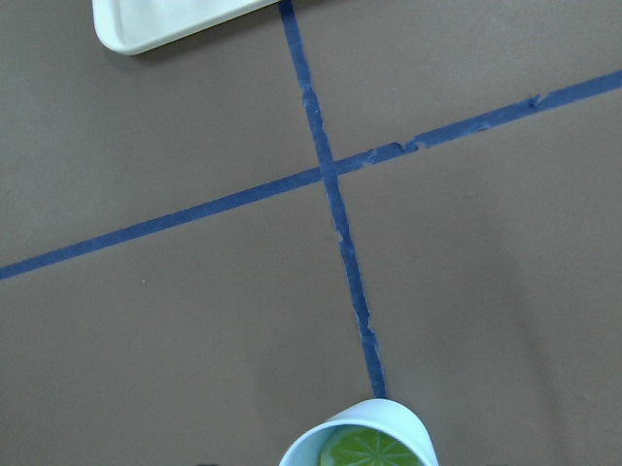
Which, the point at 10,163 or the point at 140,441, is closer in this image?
the point at 140,441

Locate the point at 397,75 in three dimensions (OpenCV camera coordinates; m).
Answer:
(0.055, -0.102, 0.292)

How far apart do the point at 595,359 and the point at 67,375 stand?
13.92 inches

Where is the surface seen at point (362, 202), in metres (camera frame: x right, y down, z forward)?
(0.032, -0.019, 0.289)

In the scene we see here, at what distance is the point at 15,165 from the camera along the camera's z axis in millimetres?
375

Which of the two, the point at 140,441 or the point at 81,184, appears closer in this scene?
the point at 140,441

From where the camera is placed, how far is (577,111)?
25.9 centimetres

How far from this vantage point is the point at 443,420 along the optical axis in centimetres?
26.2

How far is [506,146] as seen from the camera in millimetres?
268

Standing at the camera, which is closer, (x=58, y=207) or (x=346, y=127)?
(x=346, y=127)

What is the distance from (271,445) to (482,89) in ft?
0.85

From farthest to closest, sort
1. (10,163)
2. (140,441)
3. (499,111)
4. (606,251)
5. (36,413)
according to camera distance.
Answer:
(10,163), (36,413), (140,441), (499,111), (606,251)

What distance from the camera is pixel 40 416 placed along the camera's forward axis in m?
0.34

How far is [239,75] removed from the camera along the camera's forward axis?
1.063 ft

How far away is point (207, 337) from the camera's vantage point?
12.18 inches

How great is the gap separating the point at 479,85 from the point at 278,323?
0.20 meters

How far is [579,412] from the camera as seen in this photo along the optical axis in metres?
0.24

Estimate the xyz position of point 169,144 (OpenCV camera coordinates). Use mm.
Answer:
(-106, -65, 334)

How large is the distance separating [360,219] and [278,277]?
0.07 meters

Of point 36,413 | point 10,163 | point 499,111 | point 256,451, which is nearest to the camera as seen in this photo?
point 499,111

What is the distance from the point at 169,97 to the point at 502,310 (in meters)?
0.27

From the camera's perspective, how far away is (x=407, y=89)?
0.29 meters

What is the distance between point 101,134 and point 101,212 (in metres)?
0.06
